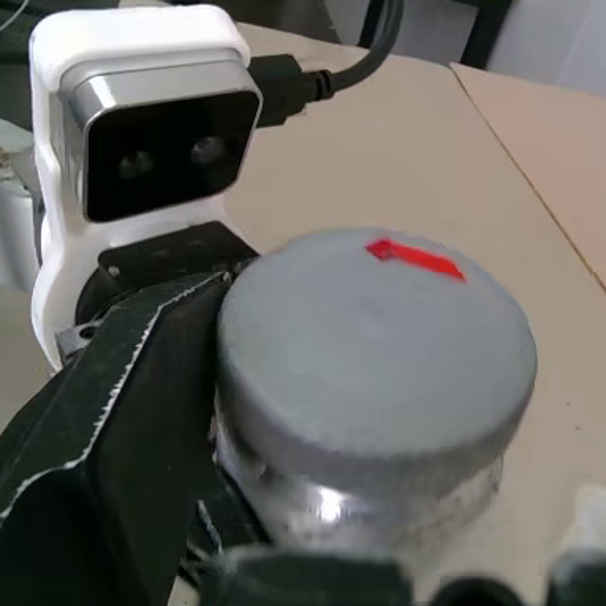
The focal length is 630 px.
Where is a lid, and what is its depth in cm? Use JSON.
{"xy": [375, 326], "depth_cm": 8.7}
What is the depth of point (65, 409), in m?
0.062
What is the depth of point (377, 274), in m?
0.098
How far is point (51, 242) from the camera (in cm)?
15.4
